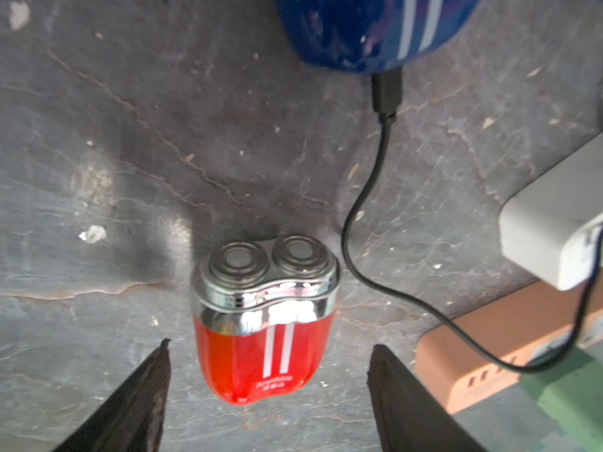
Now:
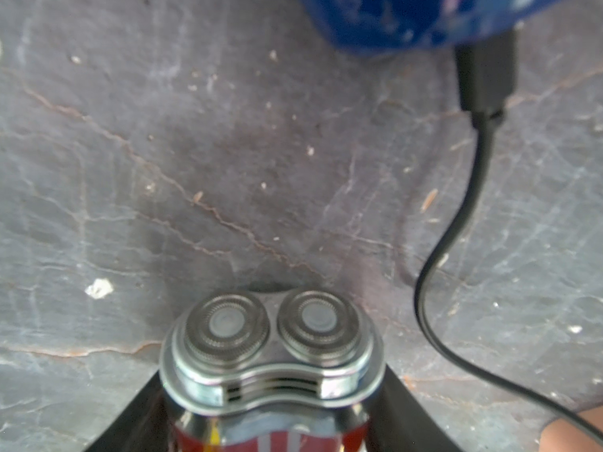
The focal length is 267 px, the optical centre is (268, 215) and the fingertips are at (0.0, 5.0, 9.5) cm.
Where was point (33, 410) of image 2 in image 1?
[7, 357]
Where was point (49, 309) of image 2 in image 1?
[41, 254]
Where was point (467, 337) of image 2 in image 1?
[373, 273]
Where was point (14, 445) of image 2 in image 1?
out of view
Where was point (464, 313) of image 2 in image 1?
[372, 255]
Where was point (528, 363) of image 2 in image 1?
[410, 291]
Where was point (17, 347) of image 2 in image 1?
[0, 292]
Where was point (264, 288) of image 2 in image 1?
[237, 235]
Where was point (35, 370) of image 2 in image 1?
[16, 315]
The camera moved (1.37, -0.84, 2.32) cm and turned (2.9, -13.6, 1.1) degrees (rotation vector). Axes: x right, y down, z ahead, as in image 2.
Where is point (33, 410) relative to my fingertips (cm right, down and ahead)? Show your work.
In image 1: (7, 357)
Lens distortion: small
Without the rotation = (7, 357) rotated by (-2.9, 13.6, -1.1) degrees = (107, 352)
Disparity in x = 107 - 33 = 74 px
Pixels from centre = 107 - 268 = -161 px
Depth = (focal length * move right - pixels from centre * move ahead) / disparity = (267 * 1.37 - (-161) * 2.32) / 74 = (365.79 - (-373.52)) / 74 = 739.31 / 74 = 10.0 cm
Right of the camera: about -8.9 cm
Down from the camera: about 6.9 cm
From the fingertips = (right, down, depth) - fingertips = (-8.9, 6.9, 10.0) - (0.0, 5.0, 9.5) = (-8.9, 1.9, 0.5) cm
Between the fingers? no
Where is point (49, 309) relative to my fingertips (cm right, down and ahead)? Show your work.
In image 1: (41, 254)
Lens distortion: small
Without the rotation = (41, 254) rotated by (-2.9, 13.6, -1.1) degrees = (133, 264)
Disparity in x = 133 - 49 = 84 px
Pixels from centre = 133 - 268 = -135 px
Depth = (focal length * move right - pixels from centre * move ahead) / disparity = (267 * 1.37 - (-135) * 2.32) / 84 = (365.79 - (-313.2)) / 84 = 678.99 / 84 = 8.1 cm
Right of the camera = (x - centre x) * depth / focal length = (49 - 268) * 8.1 / 267 = -6.6 cm
Down from the camera = (y - centre y) * depth / focal length = (309 - 215) * 8.1 / 267 = 2.9 cm
From the fingertips = (right, down, depth) - fingertips = (-6.6, 2.9, 8.1) - (0.0, 5.0, 9.5) = (-6.6, -2.1, -1.4) cm
Between the fingers? no
